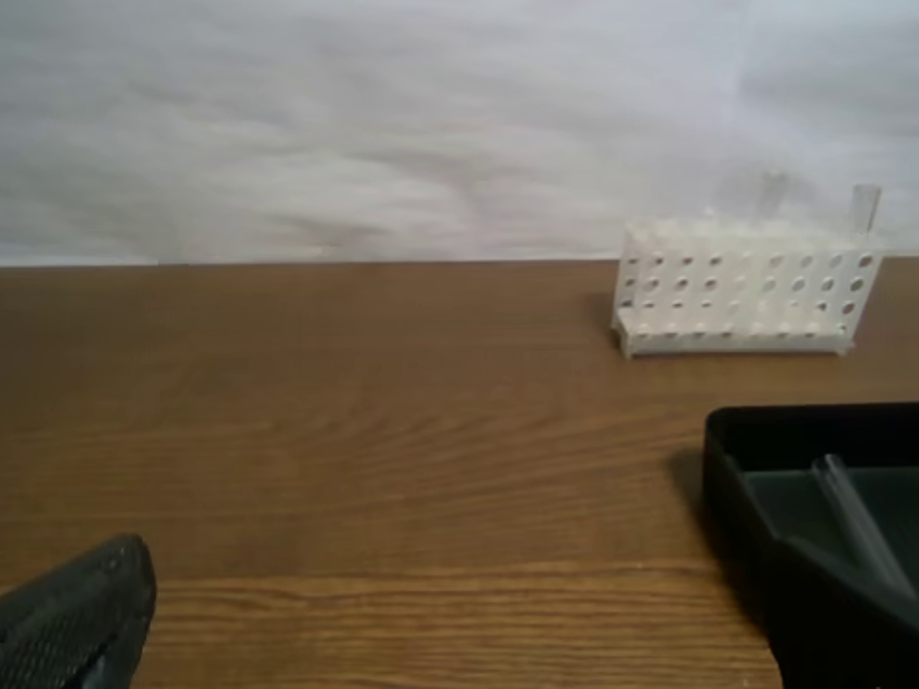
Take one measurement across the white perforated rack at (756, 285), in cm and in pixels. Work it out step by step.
Real span ≈ 18.6 cm
Opposite edges: (618, 272), (877, 270)
Span in pixels = √((877 - 618)² + (272 - 270)²) = 259 px
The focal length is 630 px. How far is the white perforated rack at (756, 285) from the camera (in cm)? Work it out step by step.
Depth = focal length × real span / span in pixels = 630 × 18.6 / 259 = 45.2 cm
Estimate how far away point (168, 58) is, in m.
0.54
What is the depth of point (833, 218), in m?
0.64
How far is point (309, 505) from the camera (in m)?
0.35
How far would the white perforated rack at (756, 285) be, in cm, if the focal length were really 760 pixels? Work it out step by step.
Depth = focal length × real span / span in pixels = 760 × 18.6 / 259 = 54.6 cm
